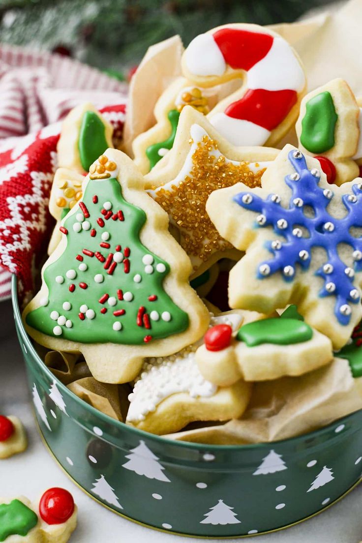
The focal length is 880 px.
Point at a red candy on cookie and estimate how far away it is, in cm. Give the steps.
Position in the image: (56, 506)
Edge pixels: (47, 523), (64, 489)
Span in pixels = sqrt((64 - 47)^2 + (523 - 489)^2) = 38 px
Physical span: about 1.4 cm
Depth = focal length * physical span / span in pixels = 880 * 1.4 / 38 = 32.4 cm
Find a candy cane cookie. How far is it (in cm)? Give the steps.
Position in the image: (257, 75)
Edge pixels: (213, 29), (284, 134)
Span in pixels = sqrt((284 - 213)^2 + (134 - 29)^2) = 127 px
Physical span: about 5.1 cm
Depth = focal length * physical span / span in pixels = 880 * 5.1 / 127 = 35.3 cm
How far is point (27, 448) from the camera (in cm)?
36.4
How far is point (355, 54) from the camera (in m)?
0.425
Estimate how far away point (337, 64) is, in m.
0.428
